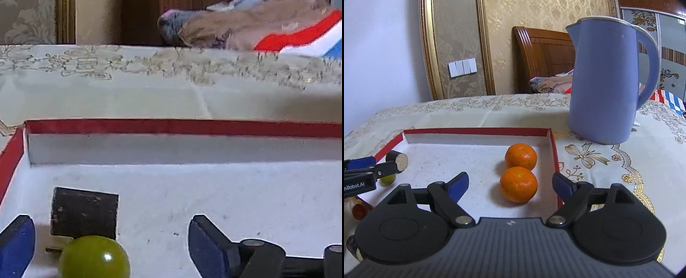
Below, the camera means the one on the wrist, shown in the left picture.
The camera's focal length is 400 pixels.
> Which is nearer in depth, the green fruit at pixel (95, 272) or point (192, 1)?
The green fruit at pixel (95, 272)
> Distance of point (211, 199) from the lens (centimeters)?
Roughly 26.2 cm
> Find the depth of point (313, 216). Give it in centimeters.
Roughly 25.5 cm
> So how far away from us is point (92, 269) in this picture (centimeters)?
Roughly 15.3 cm
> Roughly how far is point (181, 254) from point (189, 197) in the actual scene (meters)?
Roughly 0.054 m
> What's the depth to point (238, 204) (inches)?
Roughly 10.2 in
